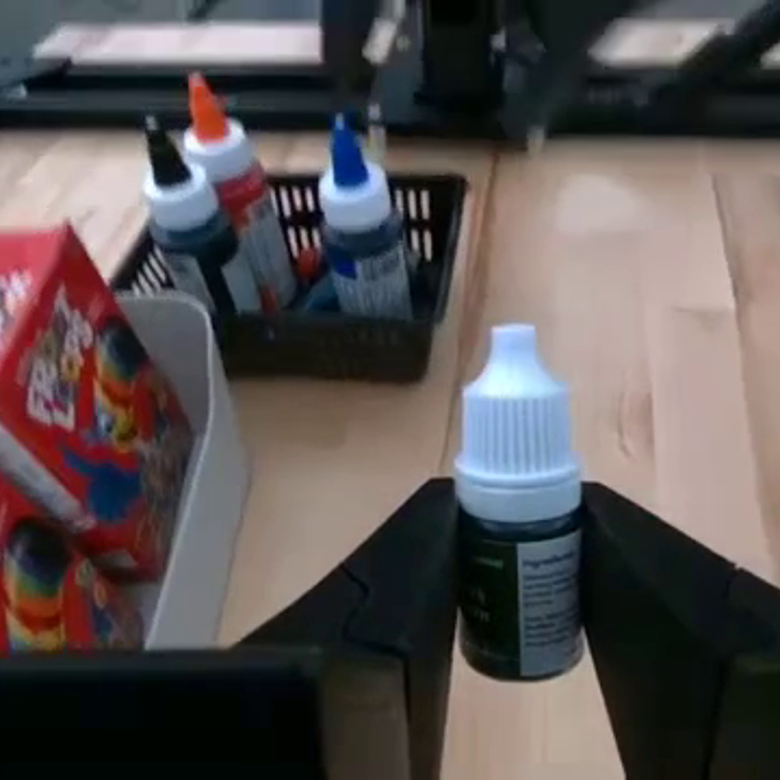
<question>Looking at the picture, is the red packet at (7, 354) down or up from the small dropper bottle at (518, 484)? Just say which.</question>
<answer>up</answer>
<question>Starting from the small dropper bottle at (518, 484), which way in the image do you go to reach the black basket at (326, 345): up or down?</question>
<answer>up</answer>
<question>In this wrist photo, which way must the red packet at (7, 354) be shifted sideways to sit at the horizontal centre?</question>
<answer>right</answer>
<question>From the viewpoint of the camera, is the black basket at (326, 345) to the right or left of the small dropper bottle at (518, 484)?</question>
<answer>left</answer>
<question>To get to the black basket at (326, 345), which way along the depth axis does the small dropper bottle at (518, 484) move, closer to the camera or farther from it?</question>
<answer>farther</answer>
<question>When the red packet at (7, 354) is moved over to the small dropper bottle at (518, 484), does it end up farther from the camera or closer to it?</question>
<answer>closer</answer>
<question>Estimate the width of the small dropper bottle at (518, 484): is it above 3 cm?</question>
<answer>nope</answer>
